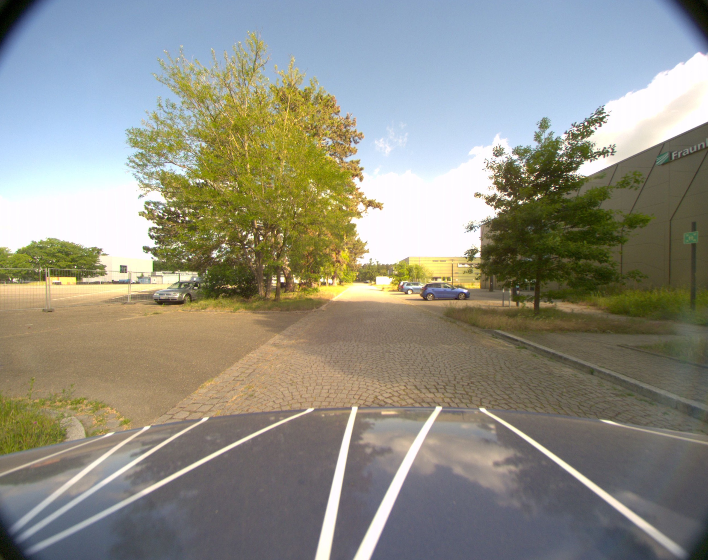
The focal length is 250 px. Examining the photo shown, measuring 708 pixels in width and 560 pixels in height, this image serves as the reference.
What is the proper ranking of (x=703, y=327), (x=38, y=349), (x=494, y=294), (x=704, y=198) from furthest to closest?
(x=494, y=294), (x=704, y=198), (x=703, y=327), (x=38, y=349)

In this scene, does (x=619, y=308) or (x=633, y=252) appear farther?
(x=633, y=252)

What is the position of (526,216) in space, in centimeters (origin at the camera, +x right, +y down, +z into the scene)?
(527, -204, 767)

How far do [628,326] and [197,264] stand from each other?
23895mm

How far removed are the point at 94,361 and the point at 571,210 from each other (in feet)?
43.6

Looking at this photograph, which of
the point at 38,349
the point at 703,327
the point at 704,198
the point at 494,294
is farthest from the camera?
the point at 494,294

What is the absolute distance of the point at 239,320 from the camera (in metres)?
10.5

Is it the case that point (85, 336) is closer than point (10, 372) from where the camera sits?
No

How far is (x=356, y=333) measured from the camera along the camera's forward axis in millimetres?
7834

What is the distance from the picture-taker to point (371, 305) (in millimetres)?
16492

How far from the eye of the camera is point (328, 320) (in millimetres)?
10528

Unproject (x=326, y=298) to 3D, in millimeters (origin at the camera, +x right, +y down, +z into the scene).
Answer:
(-2337, 1252, 19742)

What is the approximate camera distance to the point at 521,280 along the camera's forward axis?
9.04 metres

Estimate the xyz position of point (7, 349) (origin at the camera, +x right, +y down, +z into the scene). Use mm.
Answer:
(-8310, 1602, 5945)

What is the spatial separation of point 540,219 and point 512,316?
13.8 ft

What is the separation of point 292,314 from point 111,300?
55.6 ft

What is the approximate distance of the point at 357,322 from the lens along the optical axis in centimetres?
993

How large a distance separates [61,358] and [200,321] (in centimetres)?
466

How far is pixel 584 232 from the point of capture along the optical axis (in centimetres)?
776

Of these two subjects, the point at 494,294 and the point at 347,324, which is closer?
the point at 347,324

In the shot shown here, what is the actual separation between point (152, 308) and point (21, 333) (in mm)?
6508

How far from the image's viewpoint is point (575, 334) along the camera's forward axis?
7010 mm

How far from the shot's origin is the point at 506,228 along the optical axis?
924 centimetres
